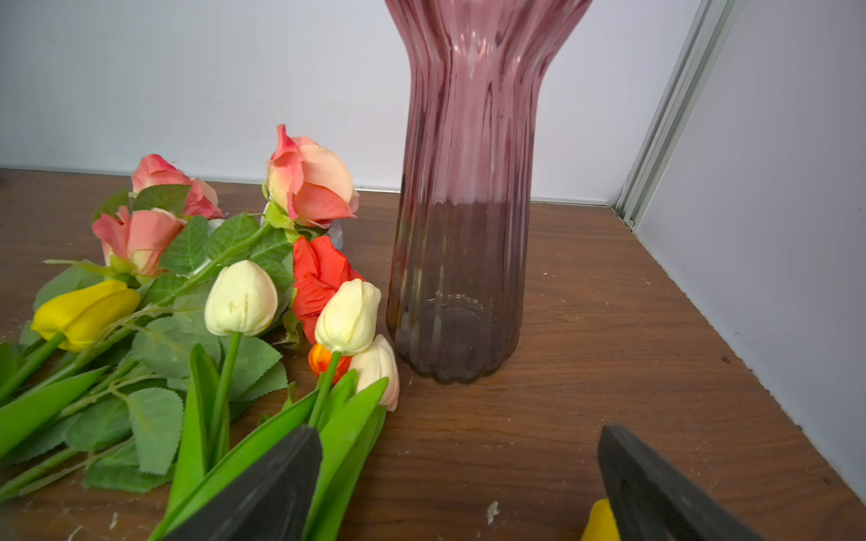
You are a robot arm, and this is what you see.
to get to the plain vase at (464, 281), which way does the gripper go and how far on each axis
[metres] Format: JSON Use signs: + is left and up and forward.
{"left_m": -0.005, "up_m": 0.006, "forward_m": 0.092}
